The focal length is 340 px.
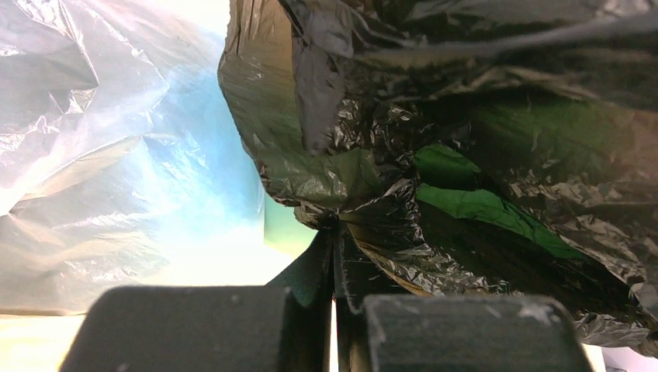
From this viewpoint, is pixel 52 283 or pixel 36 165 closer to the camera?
pixel 36 165

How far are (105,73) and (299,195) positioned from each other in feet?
0.429

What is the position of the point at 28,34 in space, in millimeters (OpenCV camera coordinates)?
(-141, -70, 153)

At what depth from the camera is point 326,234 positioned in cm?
12.4

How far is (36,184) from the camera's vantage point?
162 millimetres

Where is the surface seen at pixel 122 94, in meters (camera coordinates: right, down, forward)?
(-0.109, -0.047, 0.171)

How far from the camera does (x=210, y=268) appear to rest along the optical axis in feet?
0.839

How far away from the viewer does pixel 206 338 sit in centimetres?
3.0

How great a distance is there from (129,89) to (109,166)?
42 mm

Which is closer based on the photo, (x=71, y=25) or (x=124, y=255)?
(x=71, y=25)

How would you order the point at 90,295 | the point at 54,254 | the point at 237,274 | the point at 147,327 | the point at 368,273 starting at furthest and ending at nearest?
the point at 237,274 > the point at 90,295 > the point at 54,254 > the point at 368,273 > the point at 147,327

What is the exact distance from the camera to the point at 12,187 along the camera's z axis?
0.527 ft

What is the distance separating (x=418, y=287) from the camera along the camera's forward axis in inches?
5.56

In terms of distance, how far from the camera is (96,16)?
0.165 m

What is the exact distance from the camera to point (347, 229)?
131mm

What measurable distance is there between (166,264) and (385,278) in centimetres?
18.9

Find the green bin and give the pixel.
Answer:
(473, 203)

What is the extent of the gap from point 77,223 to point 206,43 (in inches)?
5.12
